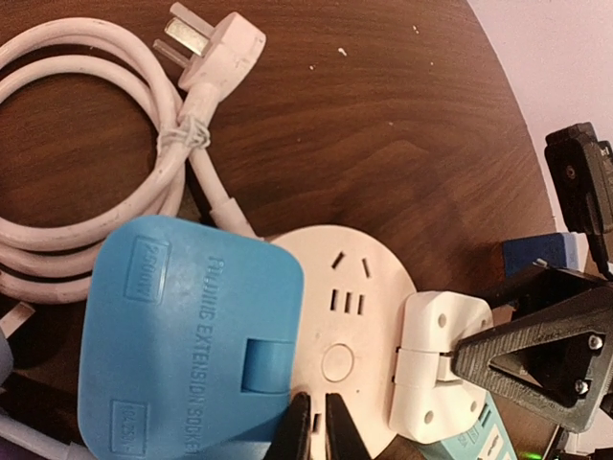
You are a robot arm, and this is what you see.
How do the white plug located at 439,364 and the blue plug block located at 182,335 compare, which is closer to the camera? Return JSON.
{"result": "blue plug block"}
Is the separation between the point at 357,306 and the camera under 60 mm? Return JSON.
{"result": false}
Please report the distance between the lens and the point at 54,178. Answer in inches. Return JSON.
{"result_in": 3.5}
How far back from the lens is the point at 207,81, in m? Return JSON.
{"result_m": 0.098}
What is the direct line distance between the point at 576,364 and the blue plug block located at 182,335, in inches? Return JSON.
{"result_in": 6.0}
